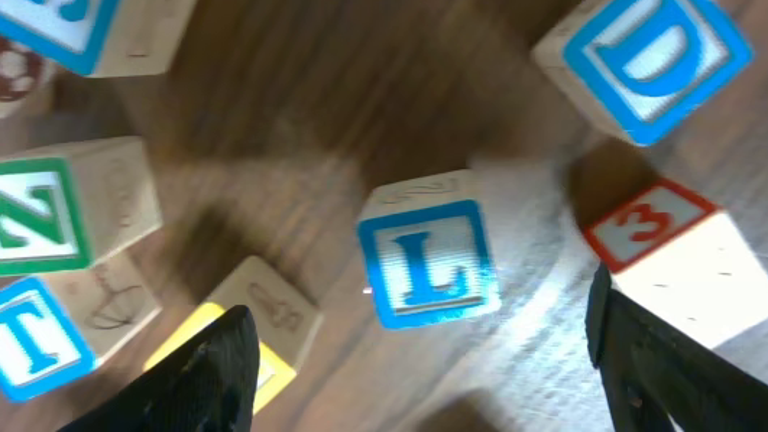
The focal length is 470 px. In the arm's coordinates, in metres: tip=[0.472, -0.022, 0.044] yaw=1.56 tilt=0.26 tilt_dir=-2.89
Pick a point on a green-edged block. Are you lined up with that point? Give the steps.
Green-edged block: at (22, 202)
Spot straight below the gripper: (420, 296)
Offset right in the image ≈ -0.099 m
Offset up in the image ≈ 0.022 m
Image right, in the arm's axes = (cos(yaw), sin(yaw)) = (cos(1.56), sin(1.56)) = (0.011, 1.000)
Image up, in the arm's axes = (-sin(yaw), cos(yaw)) = (-1.000, 0.011)
Move = offset right × image right + offset up × image up = -0.099 × (0.011, 1.000) + 0.022 × (-1.000, 0.011) = (-0.023, -0.099) m
Target = tip + move = (0.472, -0.022) + (-0.023, -0.099) = (0.449, -0.121) m
Distance to move = √((-0.023)² + (-0.099)²) = 0.102 m
Lined up (within 0.02 m)? 0.102 ≥ 0.02, so no
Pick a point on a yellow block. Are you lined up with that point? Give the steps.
Yellow block: at (276, 373)
Spot straight below the gripper: (420, 296)
Offset right in the image ≈ -0.038 m
Offset up in the image ≈ -0.023 m
Image right, in the arm's axes = (cos(yaw), sin(yaw)) = (cos(1.56), sin(1.56)) = (0.011, 1.000)
Image up, in the arm's axes = (-sin(yaw), cos(yaw)) = (-1.000, 0.011)
Move = offset right × image right + offset up × image up = -0.038 × (0.011, 1.000) + (-0.023) × (-1.000, 0.011) = (0.023, -0.038) m
Target = tip + move = (0.472, -0.022) + (0.023, -0.038) = (0.495, -0.060) m
Distance to move = √(0.023² + (-0.038)²) = 0.044 m
Lined up (within 0.02 m)? 0.044 ≥ 0.02, so no
